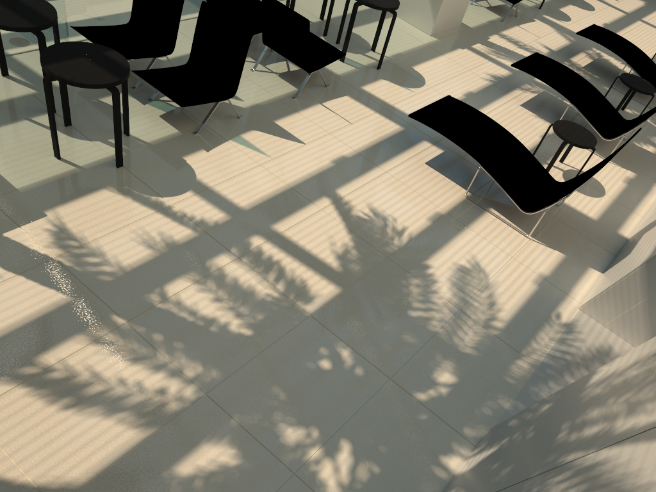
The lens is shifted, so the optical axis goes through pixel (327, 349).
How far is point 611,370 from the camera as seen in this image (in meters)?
3.15

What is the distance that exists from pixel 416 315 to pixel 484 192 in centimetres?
234

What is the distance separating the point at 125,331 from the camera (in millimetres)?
3971

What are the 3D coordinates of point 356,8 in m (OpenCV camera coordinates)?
(0.35, -4.25, 6.95)

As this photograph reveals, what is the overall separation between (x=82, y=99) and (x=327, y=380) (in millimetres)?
3913

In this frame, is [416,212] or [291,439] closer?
[291,439]

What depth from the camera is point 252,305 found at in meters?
4.41

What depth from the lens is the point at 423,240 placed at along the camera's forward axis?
5471 mm

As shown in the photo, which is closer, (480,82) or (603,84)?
(480,82)

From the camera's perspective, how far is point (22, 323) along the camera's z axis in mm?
3809

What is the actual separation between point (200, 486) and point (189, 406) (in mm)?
581

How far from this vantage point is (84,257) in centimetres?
430

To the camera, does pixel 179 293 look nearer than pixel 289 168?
Yes

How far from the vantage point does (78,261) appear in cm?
426

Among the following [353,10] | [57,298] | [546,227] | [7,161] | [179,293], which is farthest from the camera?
[353,10]

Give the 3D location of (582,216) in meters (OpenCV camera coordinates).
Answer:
(2.95, -1.55, 6.49)

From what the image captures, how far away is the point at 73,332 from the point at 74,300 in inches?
11.5

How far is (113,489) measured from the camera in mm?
3271

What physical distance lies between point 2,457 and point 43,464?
0.22 metres

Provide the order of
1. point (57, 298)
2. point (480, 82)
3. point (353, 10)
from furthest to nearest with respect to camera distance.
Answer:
point (480, 82) > point (353, 10) > point (57, 298)

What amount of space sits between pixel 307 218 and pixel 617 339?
3.13 m

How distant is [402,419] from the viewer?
408 centimetres

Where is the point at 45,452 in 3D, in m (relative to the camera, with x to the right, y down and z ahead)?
(-1.67, 0.61, 3.31)
